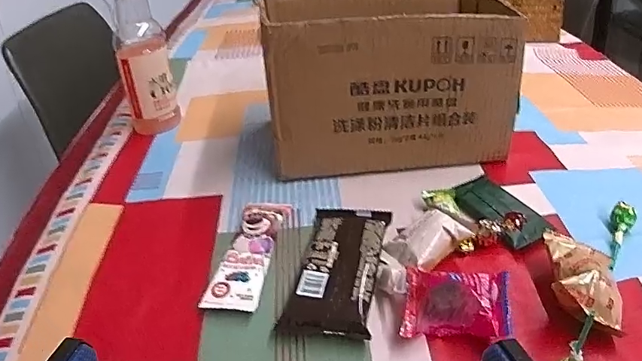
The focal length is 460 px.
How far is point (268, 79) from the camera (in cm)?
37.2
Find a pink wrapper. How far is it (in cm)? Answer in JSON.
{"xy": [452, 303], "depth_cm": 27.7}
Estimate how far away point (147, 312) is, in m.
0.321
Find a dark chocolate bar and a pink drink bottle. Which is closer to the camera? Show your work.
Dark chocolate bar: pixel (332, 276), depth ≈ 31.4 cm
Pink drink bottle: pixel (144, 61), depth ≈ 49.4 cm
Comparison: 31.4 < 49.4
Closer: dark chocolate bar
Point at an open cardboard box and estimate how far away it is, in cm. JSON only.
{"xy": [392, 84], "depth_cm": 37.4}
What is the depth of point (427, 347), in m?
0.277
